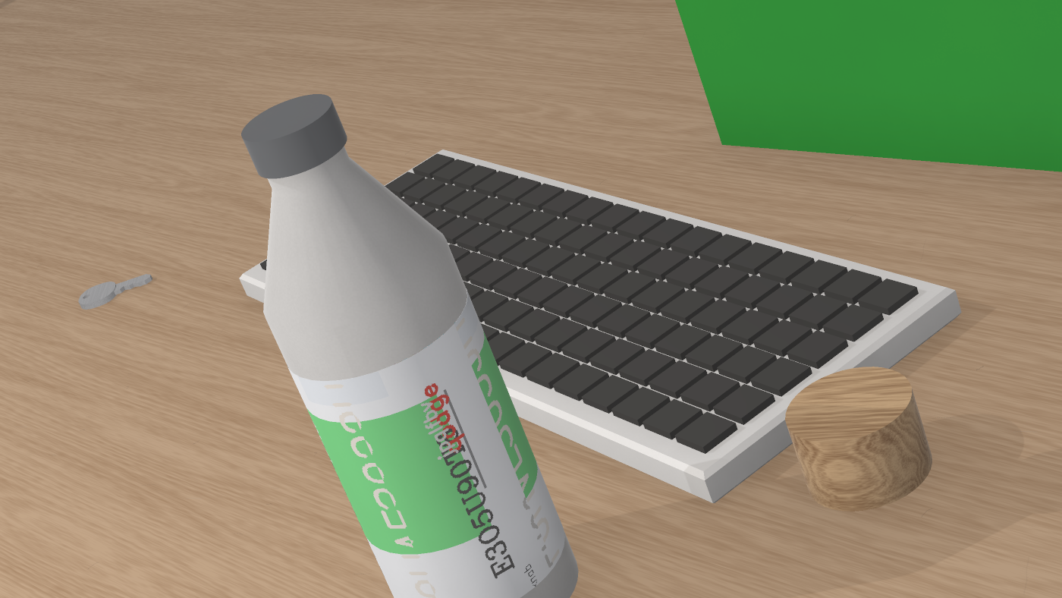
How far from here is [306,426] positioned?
864 mm

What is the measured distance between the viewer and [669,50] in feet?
3.584

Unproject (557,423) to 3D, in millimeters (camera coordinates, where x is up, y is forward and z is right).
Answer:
(-48, 781, 10)

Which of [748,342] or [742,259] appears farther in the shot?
[742,259]

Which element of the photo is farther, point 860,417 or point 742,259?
point 742,259

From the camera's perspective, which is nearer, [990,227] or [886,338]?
[886,338]

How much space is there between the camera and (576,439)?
0.774 metres

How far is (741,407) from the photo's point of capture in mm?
730

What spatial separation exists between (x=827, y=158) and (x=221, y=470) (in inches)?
11.96

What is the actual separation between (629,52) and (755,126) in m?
0.180

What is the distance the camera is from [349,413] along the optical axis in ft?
2.107

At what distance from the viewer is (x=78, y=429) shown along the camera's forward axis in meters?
0.936

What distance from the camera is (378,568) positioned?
75.1cm

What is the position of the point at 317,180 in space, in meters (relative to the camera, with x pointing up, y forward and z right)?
(0.036, 0.623, -0.066)

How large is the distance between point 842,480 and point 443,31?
628 mm

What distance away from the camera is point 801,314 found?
772 millimetres

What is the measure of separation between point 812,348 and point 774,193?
170 millimetres
